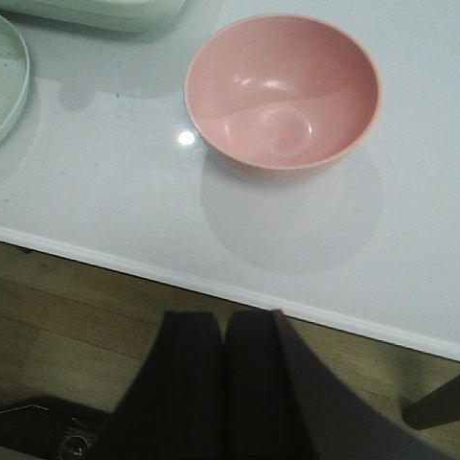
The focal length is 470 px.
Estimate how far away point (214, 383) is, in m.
0.083
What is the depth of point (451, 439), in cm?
98.0
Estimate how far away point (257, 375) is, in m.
0.086
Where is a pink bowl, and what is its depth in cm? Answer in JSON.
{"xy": [282, 88], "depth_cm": 38.5}
